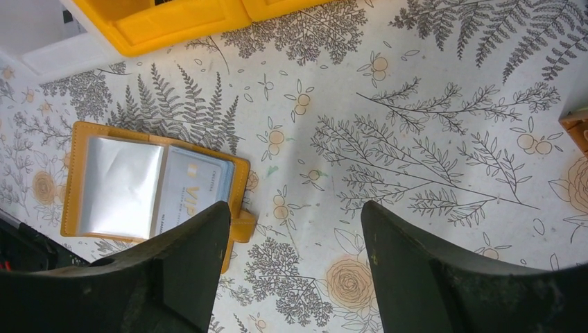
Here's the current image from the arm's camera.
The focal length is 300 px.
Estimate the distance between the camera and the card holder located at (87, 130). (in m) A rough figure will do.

0.24 m.

